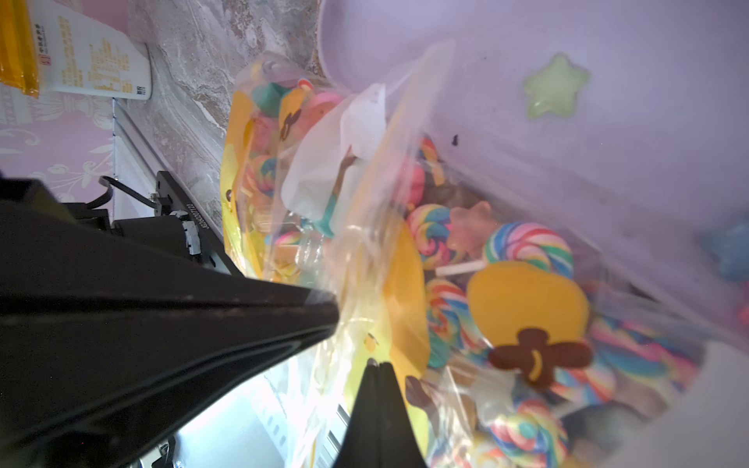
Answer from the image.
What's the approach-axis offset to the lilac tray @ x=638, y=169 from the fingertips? ~2.9 cm.
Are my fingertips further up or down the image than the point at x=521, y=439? Up.
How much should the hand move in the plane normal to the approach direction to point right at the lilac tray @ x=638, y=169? 9.2 cm right, 6.4 cm up.
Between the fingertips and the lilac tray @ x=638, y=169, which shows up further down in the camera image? The fingertips.
